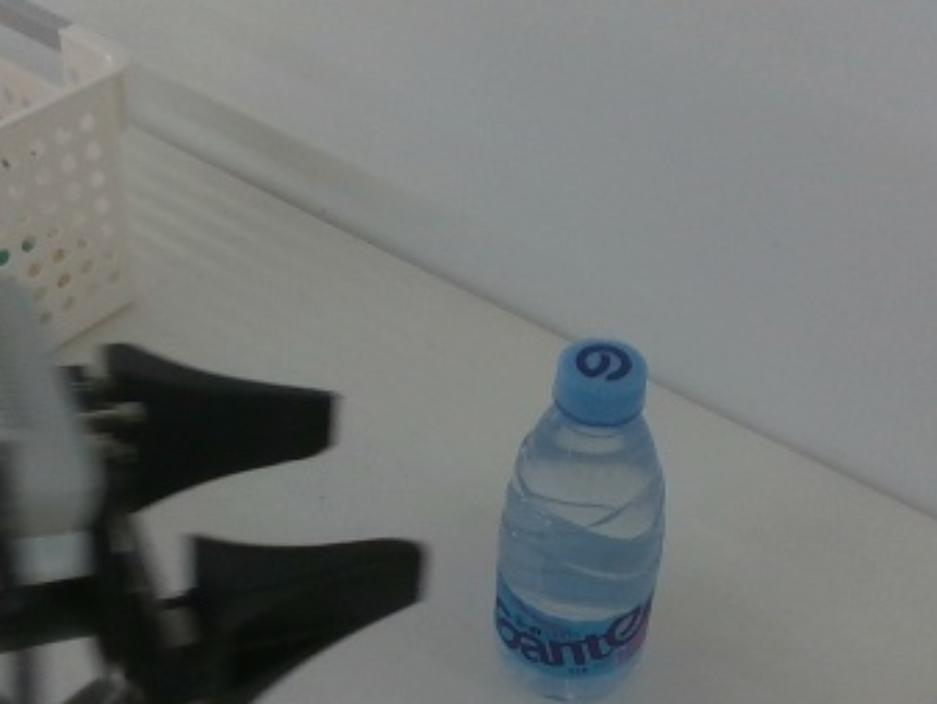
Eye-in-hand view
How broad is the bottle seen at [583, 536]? 5.9 cm
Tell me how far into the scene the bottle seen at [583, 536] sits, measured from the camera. 45.0 cm
